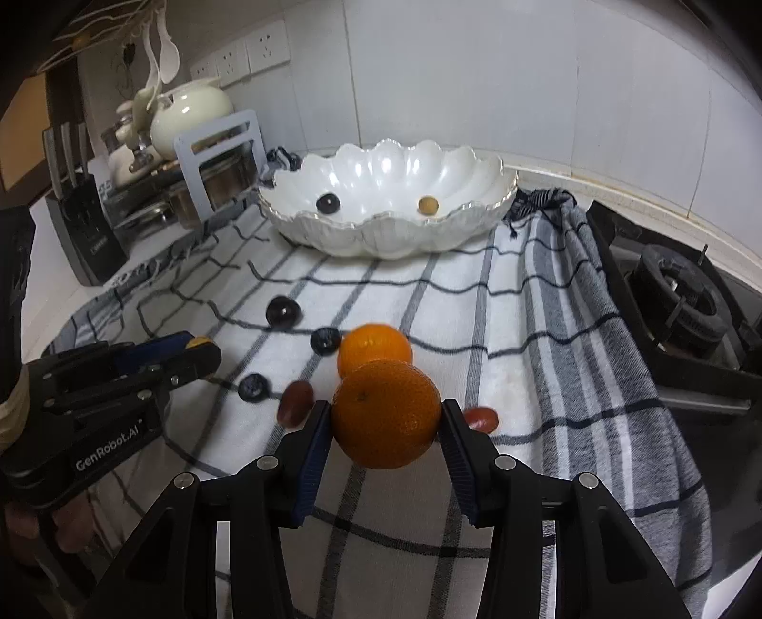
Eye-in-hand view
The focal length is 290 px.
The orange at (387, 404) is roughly 4 cm across.
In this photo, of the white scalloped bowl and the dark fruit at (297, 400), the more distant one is the white scalloped bowl.
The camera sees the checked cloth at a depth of 20 cm.
